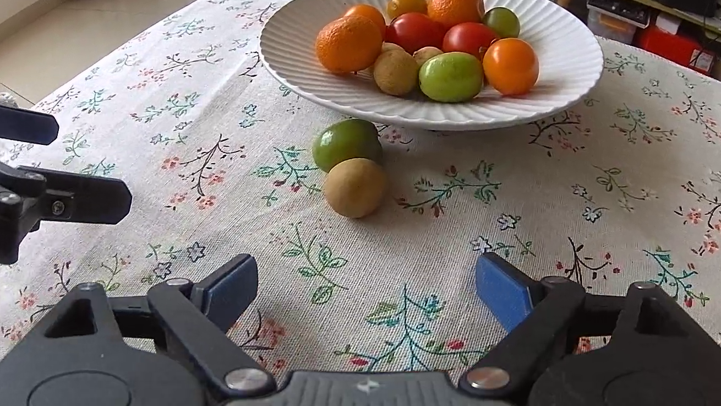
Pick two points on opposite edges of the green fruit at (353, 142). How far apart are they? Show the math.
True size ~ 3.2 cm
Edges: (311, 150), (378, 138)
Size in pixels = sqrt((378 - 311)**2 + (150 - 138)**2) = 68 px
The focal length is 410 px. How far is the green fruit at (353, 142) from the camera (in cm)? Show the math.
Depth = focal length * true size / size in pixels = 410 * 3.2 / 68 = 19.3 cm
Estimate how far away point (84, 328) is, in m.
0.071
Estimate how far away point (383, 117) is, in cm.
16.2
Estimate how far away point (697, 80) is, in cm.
26.5
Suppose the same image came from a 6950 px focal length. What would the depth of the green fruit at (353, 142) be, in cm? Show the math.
Depth = focal length * true size / size in pixels = 6950 * 3.2 / 68 = 327.1 cm
